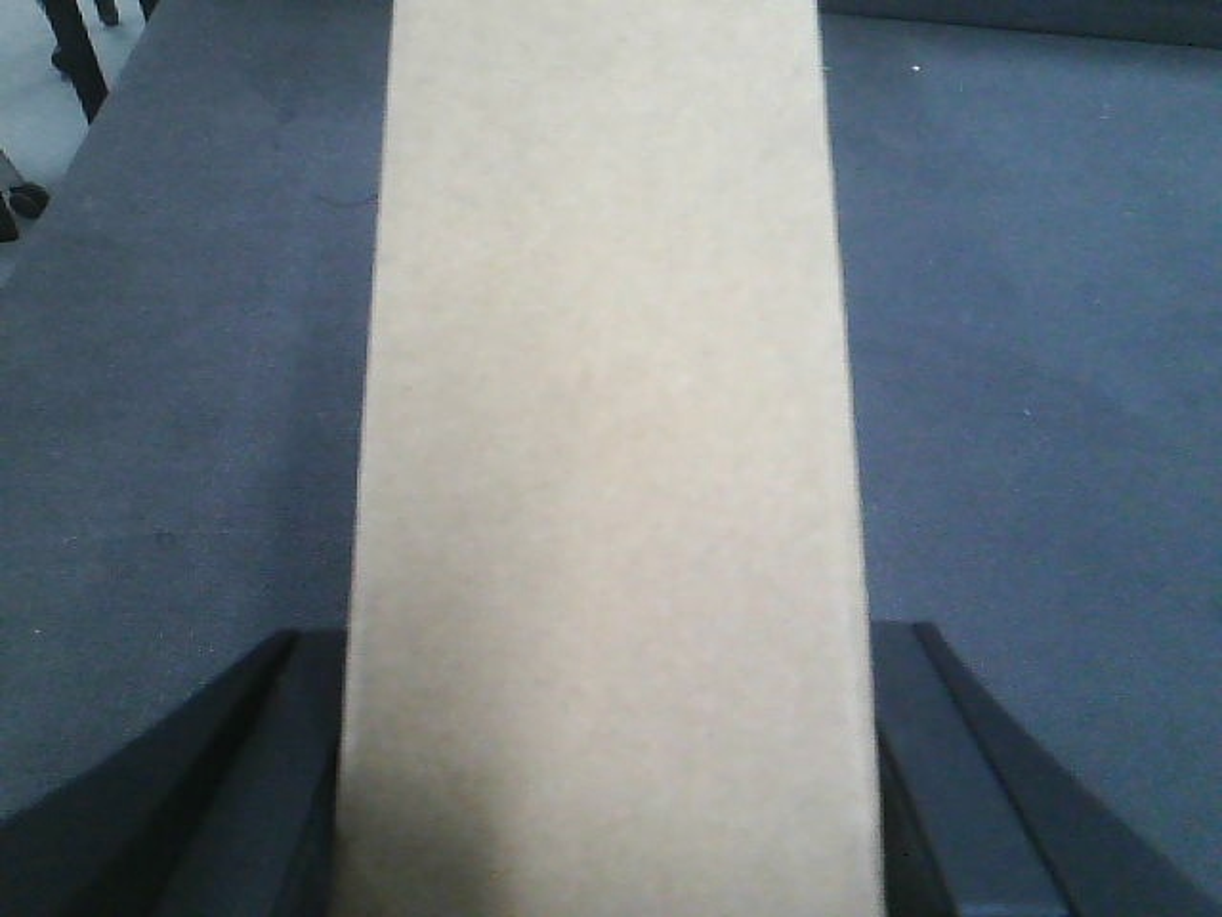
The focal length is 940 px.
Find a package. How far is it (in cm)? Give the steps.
Location: (608, 346)
Edges: (361, 458), (854, 458)
Size in pixels = 854 − 361 = 493 px
Physical size ≈ 4.6 cm
Depth = focal length × physical size / size in pixels = 940 × 4.6 / 493 = 8.8 cm
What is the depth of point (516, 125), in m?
0.100
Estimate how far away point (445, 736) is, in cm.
8.3
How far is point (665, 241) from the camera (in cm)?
9.6
